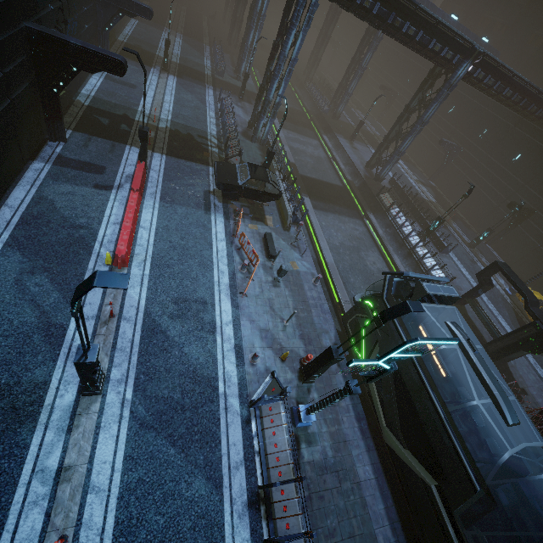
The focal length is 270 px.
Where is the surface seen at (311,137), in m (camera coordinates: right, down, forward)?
(4.96, -16.55, 33.41)

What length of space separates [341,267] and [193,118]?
16989mm

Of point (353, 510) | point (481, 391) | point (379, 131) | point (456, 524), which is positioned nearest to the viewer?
point (456, 524)

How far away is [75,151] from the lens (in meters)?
14.6

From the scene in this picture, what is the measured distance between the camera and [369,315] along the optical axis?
466 inches

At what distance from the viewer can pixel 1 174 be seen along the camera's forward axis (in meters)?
11.0

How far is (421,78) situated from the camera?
41062 mm

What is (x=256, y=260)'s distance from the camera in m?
13.6

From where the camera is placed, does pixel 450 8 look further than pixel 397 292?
Yes

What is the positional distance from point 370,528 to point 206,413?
6.49 meters

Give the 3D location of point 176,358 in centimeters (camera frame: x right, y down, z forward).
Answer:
(-347, 317, 988)

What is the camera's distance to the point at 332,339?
13172 mm

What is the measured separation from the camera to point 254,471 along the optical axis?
8625 millimetres

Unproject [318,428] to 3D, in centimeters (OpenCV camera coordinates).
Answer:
(177, 593, 1023)

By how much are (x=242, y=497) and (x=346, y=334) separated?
8.42 metres

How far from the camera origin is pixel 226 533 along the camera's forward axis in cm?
748

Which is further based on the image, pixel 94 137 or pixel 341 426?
pixel 94 137

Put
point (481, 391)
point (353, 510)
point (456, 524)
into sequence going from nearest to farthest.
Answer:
point (456, 524) < point (353, 510) < point (481, 391)

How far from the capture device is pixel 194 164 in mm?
18156

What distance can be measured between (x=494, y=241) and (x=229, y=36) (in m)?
46.1

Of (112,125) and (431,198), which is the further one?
(431,198)

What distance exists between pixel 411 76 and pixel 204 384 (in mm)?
53762

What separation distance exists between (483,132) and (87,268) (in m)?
41.8
